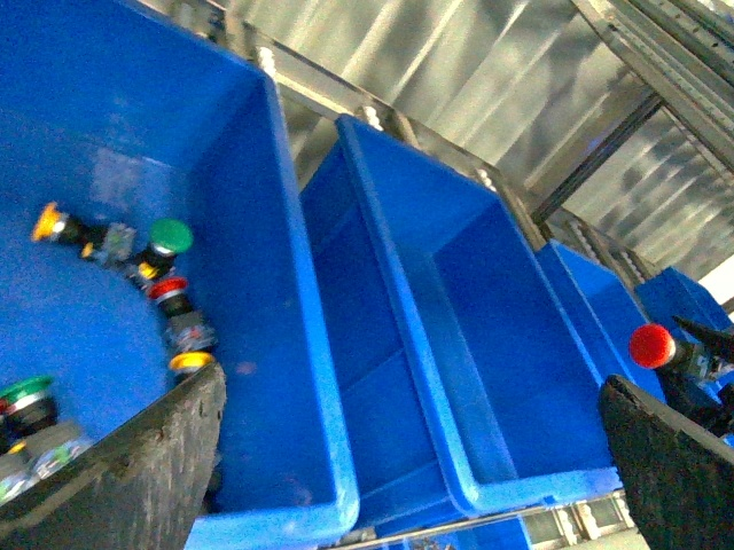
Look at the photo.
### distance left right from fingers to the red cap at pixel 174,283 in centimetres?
18.8 cm left.

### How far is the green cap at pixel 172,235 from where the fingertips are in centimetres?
Approx. 38.0 cm.

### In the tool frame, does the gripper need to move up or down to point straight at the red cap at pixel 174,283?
Down.

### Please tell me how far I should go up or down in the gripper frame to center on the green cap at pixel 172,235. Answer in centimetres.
10.6 cm down.

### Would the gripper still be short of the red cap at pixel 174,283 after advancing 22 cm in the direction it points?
Yes.

